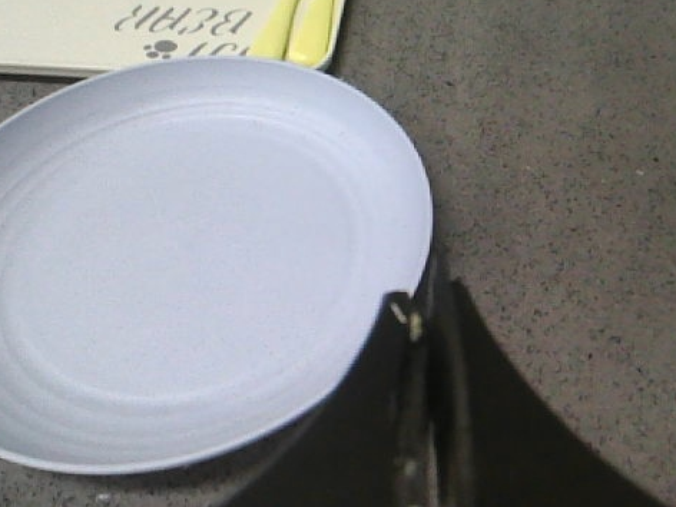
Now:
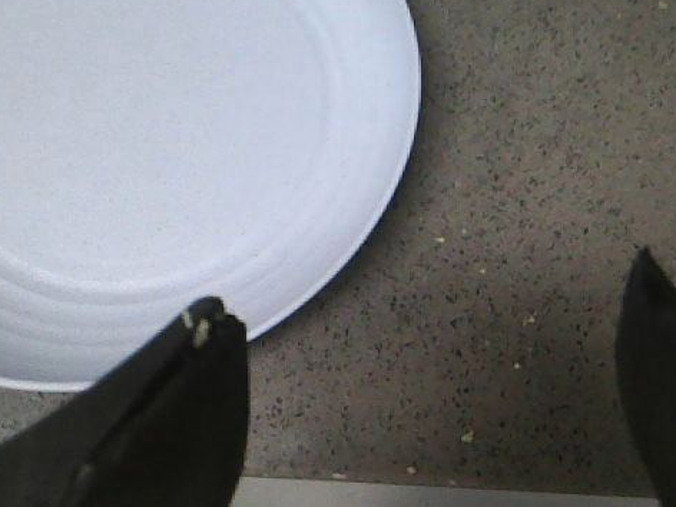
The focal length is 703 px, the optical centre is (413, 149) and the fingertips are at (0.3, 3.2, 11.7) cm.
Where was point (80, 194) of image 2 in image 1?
[131, 321]
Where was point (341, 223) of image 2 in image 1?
[360, 342]
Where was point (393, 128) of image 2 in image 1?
[408, 262]
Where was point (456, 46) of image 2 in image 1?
[463, 203]
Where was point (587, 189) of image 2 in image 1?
[589, 319]
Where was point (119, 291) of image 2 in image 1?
[154, 405]
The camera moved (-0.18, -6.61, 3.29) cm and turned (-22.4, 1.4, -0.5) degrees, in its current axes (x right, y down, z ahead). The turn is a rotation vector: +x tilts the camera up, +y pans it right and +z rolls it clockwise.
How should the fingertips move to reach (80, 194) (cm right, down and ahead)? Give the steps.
In image 1: (131, 321)
Lens distortion: small
With the camera's turn undone = (131, 321) rotated by (22.4, -1.4, 0.5) degrees = (115, 40)
Shift in y = 40 − 194 = -154 px
Pixels from centre = 40 − 149 = -109 px
Depth = (focal length × move down − pixels from centre × move ahead) / shift = (703 × (-6.61) − (-109) × 3.29) / (-154) = (-4646.83 − (-358.61)) / (-154) = -4288.22 / (-154) = 27.8 cm
Right of the camera = (x − centre x) × depth / focal length = (80 − 413) × 27.8 / 703 = -13.2 cm
Down from the camera = (y − centre y) × depth / focal length = (194 − 149) × 27.8 / 703 = 1.8 cm
Offset = (right, down, depth) − fingertips = (-13.2, 1.8, 27.8) − (0.3, 3.2, 11.7) = (-13.5, -1.4, 16.1) cm
Is that point where the fingertips would close? no
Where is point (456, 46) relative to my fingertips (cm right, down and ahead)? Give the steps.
In image 1: (463, 203)
Lens distortion: small
With the camera's turn undone = (463, 203) rotated by (22.4, -1.4, 0.5) degrees = (448, -79)
Shift in y = -79 − 46 = -125 px
Pixels from centre = -79 − 149 = -228 px
Depth = (focal length × move down − pixels from centre × move ahead) / shift = (703 × (-6.61) − (-228) × 3.29) / (-125) = (-4646.83 − (-750.12)) / (-125) = -3896.71 / (-125) = 31.2 cm
Right of the camera = (x − centre x) × depth / focal length = (456 − 413) × 31.2 / 703 = 1.9 cm
Down from the camera = (y − centre y) × depth / focal length = (46 − 149) × 31.2 / 703 = -4.6 cm
Offset = (right, down, depth) − fingertips = (1.9, -4.6, 31.2) − (0.3, 3.2, 11.7) = (1.6, -7.8, 19.5) cm
Is that point where the fingertips would close? no
